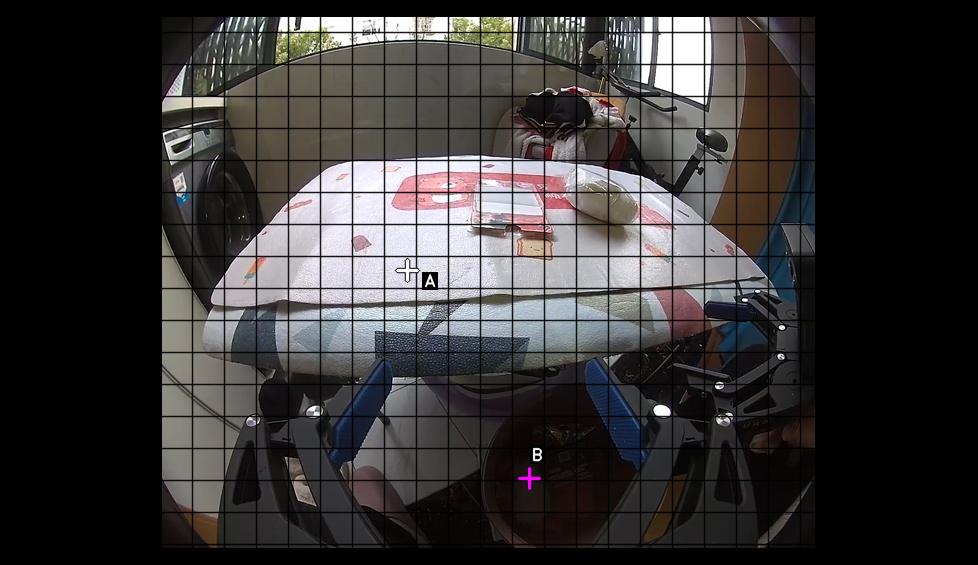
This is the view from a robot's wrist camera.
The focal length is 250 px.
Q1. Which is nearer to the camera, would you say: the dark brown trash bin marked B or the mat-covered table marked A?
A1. The mat-covered table.

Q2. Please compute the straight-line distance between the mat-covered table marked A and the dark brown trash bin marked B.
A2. Around 386mm.

